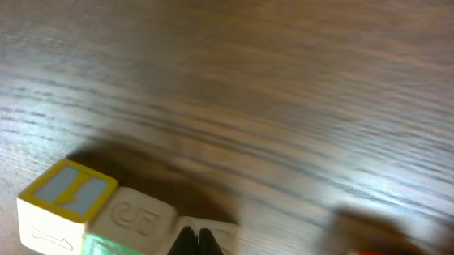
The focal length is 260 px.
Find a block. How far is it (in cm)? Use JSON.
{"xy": [61, 201], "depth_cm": 10.8}
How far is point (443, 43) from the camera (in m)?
0.075
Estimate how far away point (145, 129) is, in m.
0.110
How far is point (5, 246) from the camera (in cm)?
18.1
